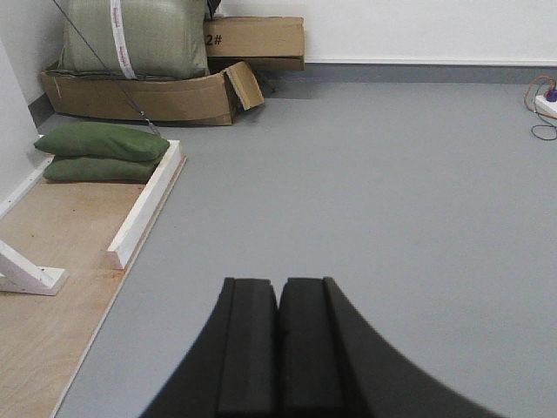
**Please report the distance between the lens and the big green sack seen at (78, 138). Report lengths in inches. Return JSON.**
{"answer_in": 64.7}

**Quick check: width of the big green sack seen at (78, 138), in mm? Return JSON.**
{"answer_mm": 131}

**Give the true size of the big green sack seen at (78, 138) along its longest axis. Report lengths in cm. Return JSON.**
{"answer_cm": 47.7}

